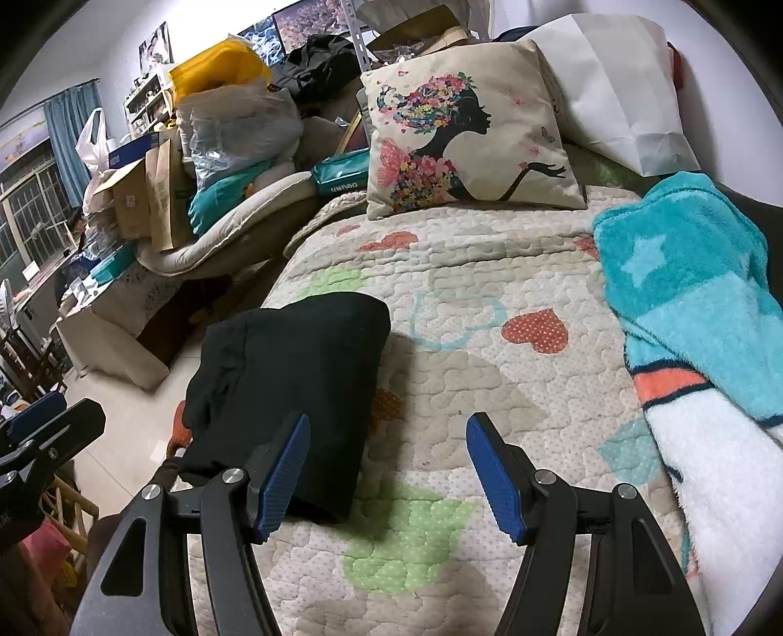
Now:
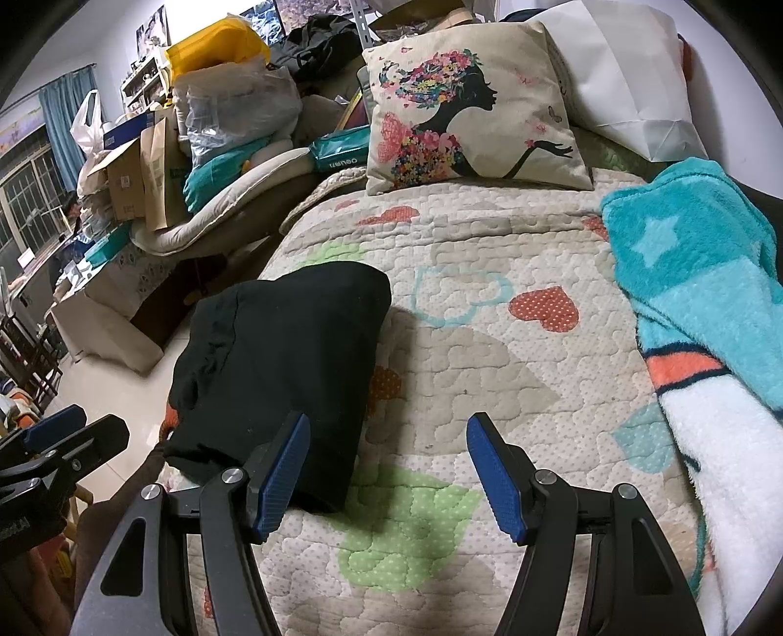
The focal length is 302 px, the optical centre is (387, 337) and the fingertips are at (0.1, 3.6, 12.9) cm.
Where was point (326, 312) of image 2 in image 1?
[330, 339]
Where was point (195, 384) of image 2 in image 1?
[208, 405]
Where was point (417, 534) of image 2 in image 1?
[415, 543]
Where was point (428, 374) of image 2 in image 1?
[425, 396]
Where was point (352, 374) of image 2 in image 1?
[354, 398]
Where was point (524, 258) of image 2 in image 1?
[517, 281]
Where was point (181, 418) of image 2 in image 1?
[194, 437]
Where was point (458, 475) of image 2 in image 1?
[452, 489]
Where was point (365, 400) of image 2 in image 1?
[368, 420]
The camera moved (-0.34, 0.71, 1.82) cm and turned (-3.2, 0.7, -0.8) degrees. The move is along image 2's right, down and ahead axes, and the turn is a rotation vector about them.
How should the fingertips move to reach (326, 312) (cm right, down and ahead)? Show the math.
Match in image 1: (330, 339)
Lens distortion: too large to triangulate
Depth ≈ 20.0 cm
Right of the camera = (x - centre x) · depth / focal length = (326 - 387) · 20.0 / 302 = -4.0 cm
Down from the camera = (y - centre y) · depth / focal length = (312 - 337) · 20.0 / 302 = -1.7 cm
Offset = (right, down, depth) - fingertips = (-4.0, -1.7, 20.0) - (0.1, 3.6, 12.9) = (-4.1, -5.3, 7.1) cm
Between the fingers? no
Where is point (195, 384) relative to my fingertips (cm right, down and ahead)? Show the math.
Match in image 1: (208, 405)
Lens distortion: too large to triangulate
Depth ≈ 20.7 cm
Right of the camera ≈ -15.5 cm
Down from the camera ≈ 3.8 cm
Offset = (right, down, depth) - fingertips = (-15.5, 3.8, 20.7) - (0.1, 3.6, 12.9) = (-15.6, 0.2, 7.8) cm
Between the fingers? no
